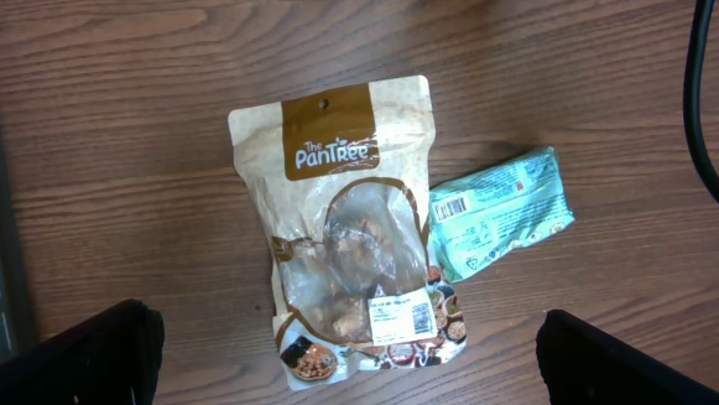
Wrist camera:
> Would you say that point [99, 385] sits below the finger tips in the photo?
yes
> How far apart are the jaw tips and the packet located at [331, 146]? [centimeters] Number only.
20.4
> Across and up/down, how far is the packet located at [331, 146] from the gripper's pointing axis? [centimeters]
1.2 left and 3.2 down
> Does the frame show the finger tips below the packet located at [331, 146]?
yes
